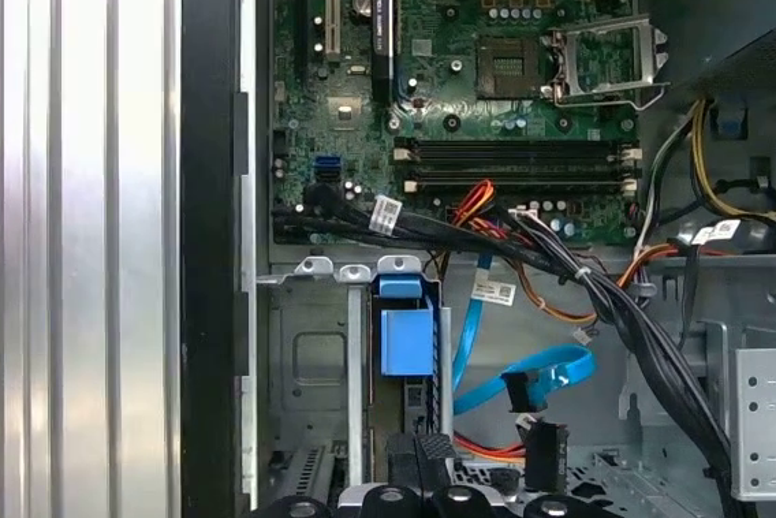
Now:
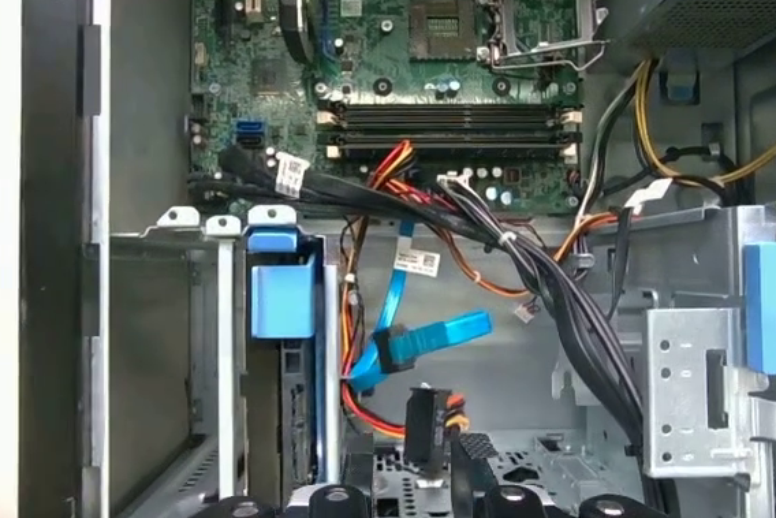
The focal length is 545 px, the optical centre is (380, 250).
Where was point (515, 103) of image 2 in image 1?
[576, 139]
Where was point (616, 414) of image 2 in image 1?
[698, 440]
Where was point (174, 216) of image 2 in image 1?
[309, 265]
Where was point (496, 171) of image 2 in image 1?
[561, 204]
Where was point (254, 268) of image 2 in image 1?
[383, 312]
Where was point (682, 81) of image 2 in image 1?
[731, 117]
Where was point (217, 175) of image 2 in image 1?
[300, 208]
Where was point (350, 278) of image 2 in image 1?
hidden
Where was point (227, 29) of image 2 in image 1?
[306, 68]
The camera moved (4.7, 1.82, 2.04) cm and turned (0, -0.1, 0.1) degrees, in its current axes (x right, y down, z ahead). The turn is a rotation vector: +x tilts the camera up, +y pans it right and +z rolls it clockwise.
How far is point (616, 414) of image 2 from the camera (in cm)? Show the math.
In image 1: (698, 440)
Lens distortion: small
With the camera's turn undone = (698, 440) rotated by (0, 0.1, -0.1) degrees = (700, 440)
Shift in x = 700 - 616 = 84 px
Pixels from centre = 700 - 380 = 320 px
Depth = (focal length * move right - pixels from centre * move ahead) / shift = (545 * 4.7 - 320 * 2.04) / 84 = (2561.5 - 652.8) / 84 = 1908.7 / 84 = 22.7 cm
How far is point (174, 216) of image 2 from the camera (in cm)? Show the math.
In image 1: (309, 265)
Lens distortion: small
With the camera's turn undone = (309, 265) rotated by (0, 0.1, -0.1) degrees = (310, 265)
Shift in x = 310 - 174 = 136 px
Pixels from centre = 310 - 380 = -70 px
Depth = (focal length * move right - pixels from centre * move ahead) / shift = (545 * 4.7 - (-70) * 2.04) / 136 = (2561.5 - (-142.8)) / 136 = 2704.3 / 136 = 19.9 cm
